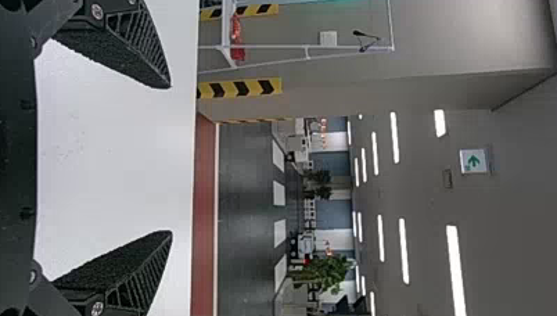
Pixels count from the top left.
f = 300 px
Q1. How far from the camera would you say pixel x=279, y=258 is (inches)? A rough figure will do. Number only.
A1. 279

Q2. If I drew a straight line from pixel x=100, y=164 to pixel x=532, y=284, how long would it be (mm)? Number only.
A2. 3099

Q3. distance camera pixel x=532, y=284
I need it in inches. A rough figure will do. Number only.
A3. 90

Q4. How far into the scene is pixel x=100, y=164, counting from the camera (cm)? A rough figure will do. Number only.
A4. 36

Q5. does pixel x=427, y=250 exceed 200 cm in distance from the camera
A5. yes

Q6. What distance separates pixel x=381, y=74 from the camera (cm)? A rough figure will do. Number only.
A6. 211

